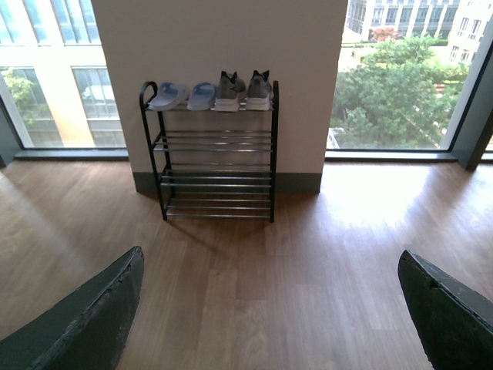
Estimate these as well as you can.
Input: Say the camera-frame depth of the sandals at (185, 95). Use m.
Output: Estimated at 1.23m.
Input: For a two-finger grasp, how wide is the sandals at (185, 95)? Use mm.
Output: Something like 123mm.
